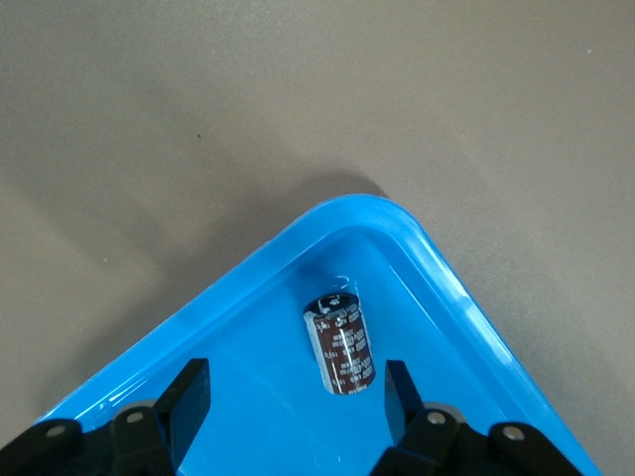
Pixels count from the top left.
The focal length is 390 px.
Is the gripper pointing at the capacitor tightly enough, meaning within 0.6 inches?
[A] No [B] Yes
[A]
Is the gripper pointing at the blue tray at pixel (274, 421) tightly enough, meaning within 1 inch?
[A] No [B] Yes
[A]
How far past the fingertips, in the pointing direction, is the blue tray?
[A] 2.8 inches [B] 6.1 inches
[A]
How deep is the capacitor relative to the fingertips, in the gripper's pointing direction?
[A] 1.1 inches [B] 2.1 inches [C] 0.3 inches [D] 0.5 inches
[A]
